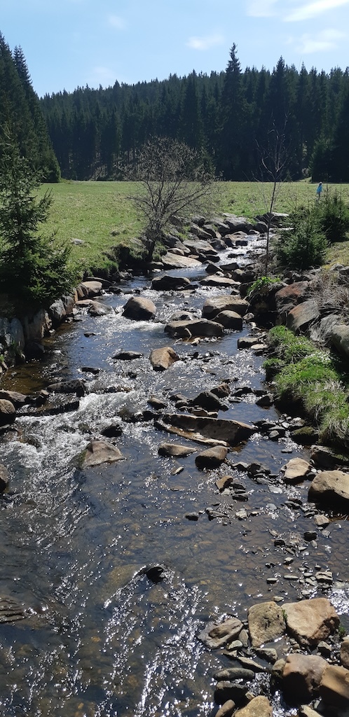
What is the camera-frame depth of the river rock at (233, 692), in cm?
568.8
